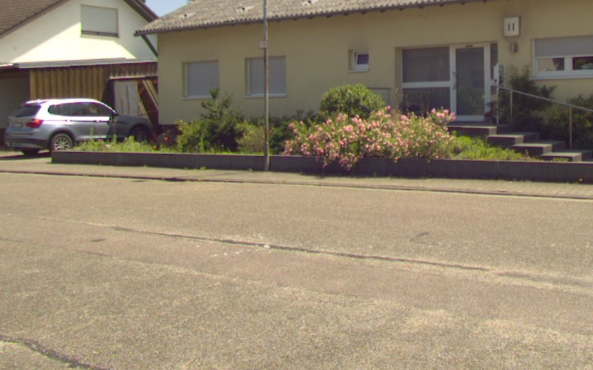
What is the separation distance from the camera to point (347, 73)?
19.3 meters

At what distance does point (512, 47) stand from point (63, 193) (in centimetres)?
1070

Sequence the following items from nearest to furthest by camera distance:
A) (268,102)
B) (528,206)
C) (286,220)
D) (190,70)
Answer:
1. (286,220)
2. (528,206)
3. (268,102)
4. (190,70)

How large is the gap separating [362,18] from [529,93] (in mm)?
4862

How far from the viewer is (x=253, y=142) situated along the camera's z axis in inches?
689

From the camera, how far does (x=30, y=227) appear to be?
9.96 metres

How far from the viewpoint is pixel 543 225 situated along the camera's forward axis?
9100 mm

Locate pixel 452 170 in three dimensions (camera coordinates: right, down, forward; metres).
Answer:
(3.14, -0.28, 13.67)

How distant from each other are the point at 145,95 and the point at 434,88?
12.9 meters

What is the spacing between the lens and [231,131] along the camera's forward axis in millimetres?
18753

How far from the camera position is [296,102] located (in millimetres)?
20471

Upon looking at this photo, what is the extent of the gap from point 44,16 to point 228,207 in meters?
19.1

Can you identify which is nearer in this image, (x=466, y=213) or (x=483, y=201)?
(x=466, y=213)

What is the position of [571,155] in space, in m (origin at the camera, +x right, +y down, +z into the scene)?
(6.00, -0.62, 14.59)

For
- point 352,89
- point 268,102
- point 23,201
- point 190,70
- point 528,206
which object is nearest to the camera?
point 528,206

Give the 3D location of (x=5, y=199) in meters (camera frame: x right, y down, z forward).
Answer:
(-5.30, 0.22, 13.19)

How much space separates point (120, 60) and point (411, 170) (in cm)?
1990

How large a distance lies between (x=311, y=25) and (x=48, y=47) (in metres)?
13.0

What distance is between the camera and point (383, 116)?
639 inches

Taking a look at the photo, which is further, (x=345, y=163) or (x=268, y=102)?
(x=268, y=102)

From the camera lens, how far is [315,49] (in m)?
19.9

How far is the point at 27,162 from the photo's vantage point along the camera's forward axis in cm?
2186

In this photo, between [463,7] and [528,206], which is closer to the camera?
[528,206]
